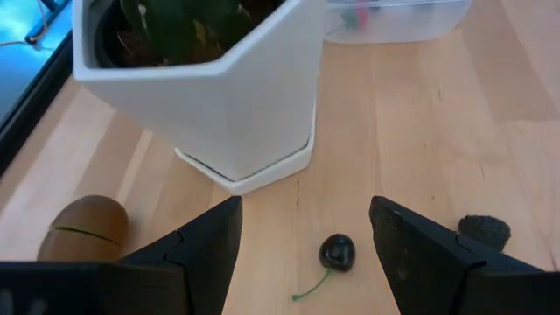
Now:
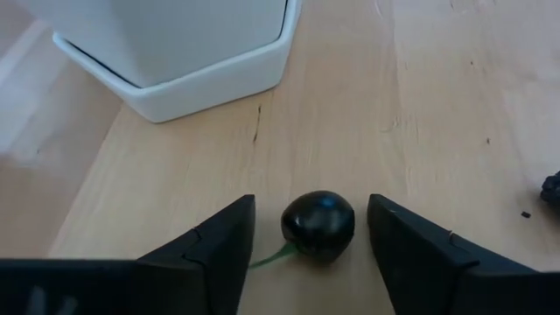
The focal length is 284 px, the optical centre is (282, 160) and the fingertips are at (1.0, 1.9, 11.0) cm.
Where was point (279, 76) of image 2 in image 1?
[308, 161]
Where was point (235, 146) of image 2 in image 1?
[286, 207]
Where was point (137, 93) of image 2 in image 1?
[232, 185]
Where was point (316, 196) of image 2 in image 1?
[335, 237]
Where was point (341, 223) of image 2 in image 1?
[349, 253]
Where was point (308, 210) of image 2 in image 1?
[332, 246]
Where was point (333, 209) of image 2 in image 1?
[345, 245]
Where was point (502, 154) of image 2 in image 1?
[441, 205]
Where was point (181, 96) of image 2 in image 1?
[255, 182]
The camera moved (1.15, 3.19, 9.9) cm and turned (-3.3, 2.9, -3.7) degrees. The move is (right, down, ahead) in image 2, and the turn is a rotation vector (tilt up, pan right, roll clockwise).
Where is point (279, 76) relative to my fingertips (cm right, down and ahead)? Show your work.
Match in image 1: (308, 161)
Lens distortion: small
Corrected for the turn = (308, 161) rotated by (3.3, -2.9, 3.7) degrees = (294, 146)
Parallax in y = 146 - 76 = 70 px
Pixels from centre = 146 - 160 = -14 px
Depth = (focal length * move down - pixels from centre * move ahead) / parallax = (284 * 3.19 - (-14) * 9.9) / 70 = (905.96 - (-138.6)) / 70 = 1044.56 / 70 = 14.9 cm
Right of the camera = (x - centre x) * depth / focal length = (279 - 282) * 14.9 / 284 = -0.2 cm
Down from the camera = (y - centre y) * depth / focal length = (76 - 160) * 14.9 / 284 = -4.4 cm
From the fingertips = (right, down, depth) - fingertips = (-0.2, -4.4, 14.9) - (1.0, 1.9, 11.0) = (-1.2, -6.3, 3.9) cm
Between the fingers? no
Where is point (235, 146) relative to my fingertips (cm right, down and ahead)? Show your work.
Match in image 1: (286, 207)
Lens distortion: small
Corrected for the turn = (286, 207) rotated by (3.3, -2.9, 3.7) degrees = (269, 190)
Parallax in y = 190 - 146 = 44 px
Pixels from centre = 190 - 160 = 30 px
Depth = (focal length * move down - pixels from centre * move ahead) / parallax = (284 * 3.19 - 30 * 9.9) / 44 = (905.96 - 297) / 44 = 608.96 / 44 = 13.8 cm
Right of the camera = (x - centre x) * depth / focal length = (235 - 282) * 13.8 / 284 = -2.3 cm
Down from the camera = (y - centre y) * depth / focal length = (146 - 160) * 13.8 / 284 = -0.7 cm
From the fingertips = (right, down, depth) - fingertips = (-2.3, -0.7, 13.8) - (1.0, 1.9, 11.0) = (-3.3, -2.6, 2.8) cm
Between the fingers? no
